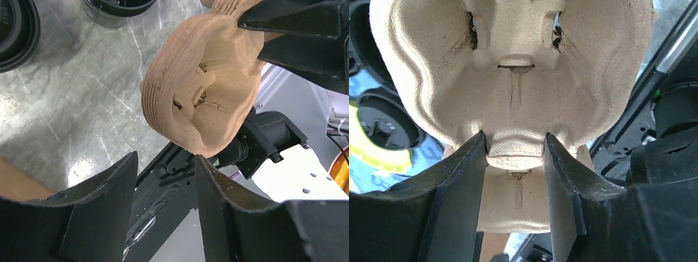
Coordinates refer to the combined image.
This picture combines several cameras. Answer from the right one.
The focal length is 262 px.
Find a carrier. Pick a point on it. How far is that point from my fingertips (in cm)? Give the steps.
Where the fingertips would meet: pixel (514, 139), depth ≈ 14.9 cm
Carrier: pixel (512, 49), depth ≈ 14.7 cm
Forward = object depth - fingertip depth = 14.7 - 14.9 = -0.2 cm
Right of the fingertips ≈ -0.1 cm
Down from the fingertips ≈ -5.1 cm
Distance = √(forward² + right² + down²) = √((-0.2)² + (-0.1)² + (-5.1)²) = 5.1 cm
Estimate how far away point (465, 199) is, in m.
0.095
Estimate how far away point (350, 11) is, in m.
0.197
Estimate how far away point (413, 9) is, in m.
0.096
